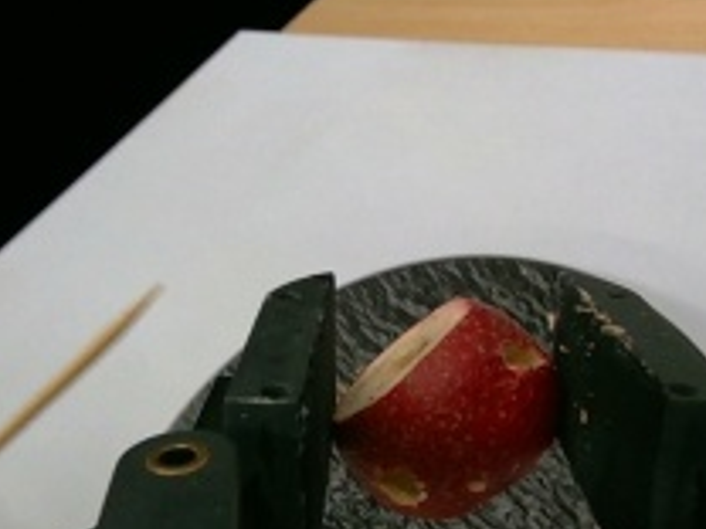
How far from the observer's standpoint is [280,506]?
0.074m

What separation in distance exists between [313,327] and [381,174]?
0.295m

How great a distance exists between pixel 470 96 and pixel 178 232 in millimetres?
183

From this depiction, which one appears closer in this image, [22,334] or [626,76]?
[626,76]

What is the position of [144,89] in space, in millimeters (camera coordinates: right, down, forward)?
(-290, -244, 1046)

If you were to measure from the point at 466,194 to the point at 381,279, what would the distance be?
7.4 centimetres

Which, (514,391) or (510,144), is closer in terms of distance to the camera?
(514,391)

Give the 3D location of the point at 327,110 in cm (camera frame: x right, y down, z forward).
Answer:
(-1.5, -9.4, 44.9)

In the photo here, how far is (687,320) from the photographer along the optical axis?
0.239 meters

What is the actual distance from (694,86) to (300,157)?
0.212m

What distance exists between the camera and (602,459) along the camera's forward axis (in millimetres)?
83

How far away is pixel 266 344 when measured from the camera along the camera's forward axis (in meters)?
0.084

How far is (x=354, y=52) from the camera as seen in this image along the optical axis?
485mm

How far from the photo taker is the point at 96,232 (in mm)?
481

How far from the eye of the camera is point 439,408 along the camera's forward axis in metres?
0.090

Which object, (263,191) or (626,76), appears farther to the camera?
(263,191)

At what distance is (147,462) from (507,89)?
34.3 centimetres

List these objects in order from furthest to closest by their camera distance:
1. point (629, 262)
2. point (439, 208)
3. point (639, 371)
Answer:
1. point (439, 208)
2. point (629, 262)
3. point (639, 371)

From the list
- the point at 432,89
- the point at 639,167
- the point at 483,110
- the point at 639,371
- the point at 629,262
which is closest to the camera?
the point at 639,371

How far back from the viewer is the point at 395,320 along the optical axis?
0.276 meters

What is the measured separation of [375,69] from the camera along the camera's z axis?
1.492 feet

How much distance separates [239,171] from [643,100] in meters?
0.234

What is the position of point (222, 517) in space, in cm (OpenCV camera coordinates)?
(-1.0, 2.0, 5.9)
